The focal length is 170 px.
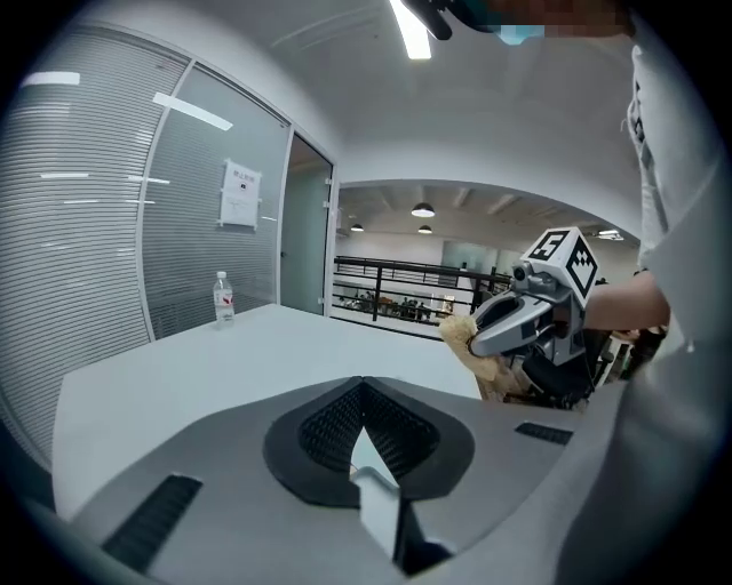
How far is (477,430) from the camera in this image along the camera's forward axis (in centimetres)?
4.8

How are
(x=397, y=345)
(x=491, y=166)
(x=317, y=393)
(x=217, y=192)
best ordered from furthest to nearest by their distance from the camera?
(x=491, y=166) → (x=217, y=192) → (x=397, y=345) → (x=317, y=393)

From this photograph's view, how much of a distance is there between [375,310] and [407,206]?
8.911ft

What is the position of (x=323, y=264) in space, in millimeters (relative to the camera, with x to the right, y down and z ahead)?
(-490, -344, 2106)

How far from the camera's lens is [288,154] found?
47.13 inches

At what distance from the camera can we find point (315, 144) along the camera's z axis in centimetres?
142.2

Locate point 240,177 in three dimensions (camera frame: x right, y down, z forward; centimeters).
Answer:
(-82.8, -78.1, 90.1)

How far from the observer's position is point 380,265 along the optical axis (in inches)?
88.52

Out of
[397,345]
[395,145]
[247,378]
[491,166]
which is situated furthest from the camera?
[395,145]

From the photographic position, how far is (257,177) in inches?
40.16

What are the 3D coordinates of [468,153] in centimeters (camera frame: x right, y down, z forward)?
(115.2, -151.0, 139.7)

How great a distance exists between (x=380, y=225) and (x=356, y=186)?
2.04m

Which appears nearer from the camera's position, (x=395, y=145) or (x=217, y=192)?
(x=217, y=192)

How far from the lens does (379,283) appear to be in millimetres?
2192

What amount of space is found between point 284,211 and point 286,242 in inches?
14.56

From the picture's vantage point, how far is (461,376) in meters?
0.39

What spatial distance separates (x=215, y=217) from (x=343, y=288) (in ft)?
7.70

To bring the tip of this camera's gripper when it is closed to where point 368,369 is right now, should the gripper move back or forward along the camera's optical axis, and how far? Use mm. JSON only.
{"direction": "forward", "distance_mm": 314}

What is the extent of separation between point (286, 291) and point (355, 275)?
58.38 inches

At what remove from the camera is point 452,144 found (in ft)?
4.70

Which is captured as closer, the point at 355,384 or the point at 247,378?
the point at 355,384

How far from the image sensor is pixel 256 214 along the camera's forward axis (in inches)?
43.48

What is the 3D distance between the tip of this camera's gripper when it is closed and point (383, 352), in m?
0.42

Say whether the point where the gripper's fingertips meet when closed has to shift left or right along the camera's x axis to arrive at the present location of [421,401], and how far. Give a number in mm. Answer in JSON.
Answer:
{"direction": "right", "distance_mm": 21}

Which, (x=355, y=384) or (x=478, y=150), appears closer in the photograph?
(x=355, y=384)

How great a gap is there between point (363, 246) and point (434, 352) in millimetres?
4012

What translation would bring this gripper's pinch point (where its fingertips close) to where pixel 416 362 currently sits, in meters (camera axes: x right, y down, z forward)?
(0.145, 0.146, 0.343)
